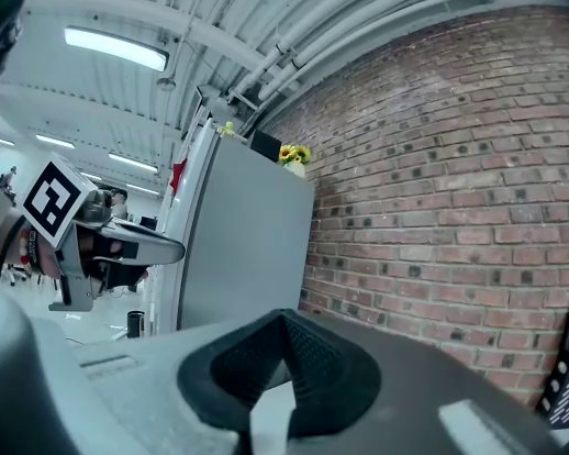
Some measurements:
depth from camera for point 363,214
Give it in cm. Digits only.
65.3
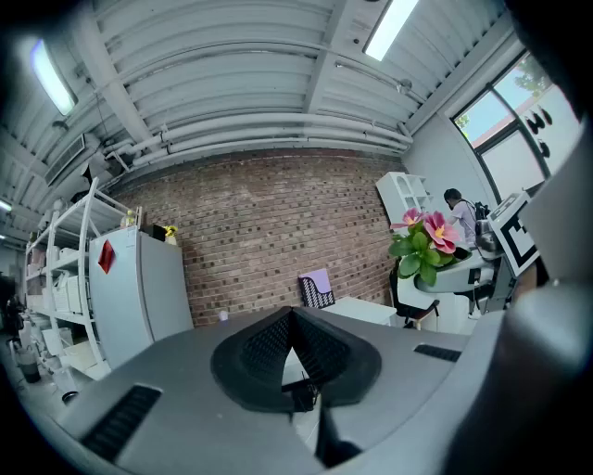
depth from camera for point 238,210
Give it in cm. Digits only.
127.6
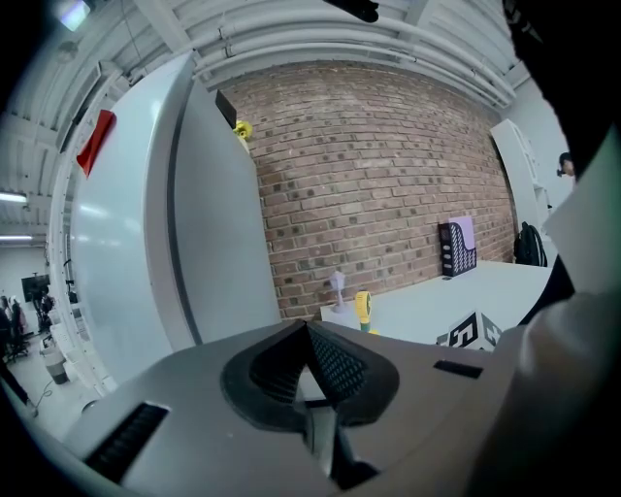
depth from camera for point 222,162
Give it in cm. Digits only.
32.7
